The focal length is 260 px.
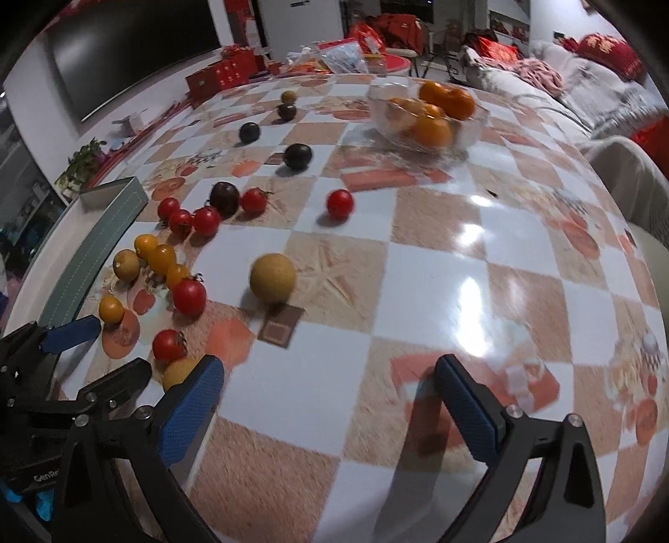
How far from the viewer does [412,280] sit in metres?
0.139

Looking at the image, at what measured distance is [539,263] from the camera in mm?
134

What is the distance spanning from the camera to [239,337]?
13.3 centimetres

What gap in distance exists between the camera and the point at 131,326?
0.144 metres

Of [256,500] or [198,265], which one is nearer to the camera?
[256,500]

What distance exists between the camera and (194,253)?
0.171 meters

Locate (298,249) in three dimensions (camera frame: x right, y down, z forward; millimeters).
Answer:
(-19, -23, 160)

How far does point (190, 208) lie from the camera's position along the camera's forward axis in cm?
20.3

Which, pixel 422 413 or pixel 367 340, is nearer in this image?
pixel 422 413

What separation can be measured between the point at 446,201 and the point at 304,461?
0.622ft

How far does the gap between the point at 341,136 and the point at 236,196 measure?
137mm

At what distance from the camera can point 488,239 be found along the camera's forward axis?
0.487ft

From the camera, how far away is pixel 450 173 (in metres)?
0.189

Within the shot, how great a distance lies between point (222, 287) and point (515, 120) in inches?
18.48

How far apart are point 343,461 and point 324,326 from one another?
6.8 cm

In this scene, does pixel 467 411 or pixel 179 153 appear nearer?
pixel 467 411

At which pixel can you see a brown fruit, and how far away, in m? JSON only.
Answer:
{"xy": [271, 278], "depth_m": 0.126}

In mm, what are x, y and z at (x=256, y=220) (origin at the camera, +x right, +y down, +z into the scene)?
(-52, -48, 180)

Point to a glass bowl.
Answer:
(387, 117)
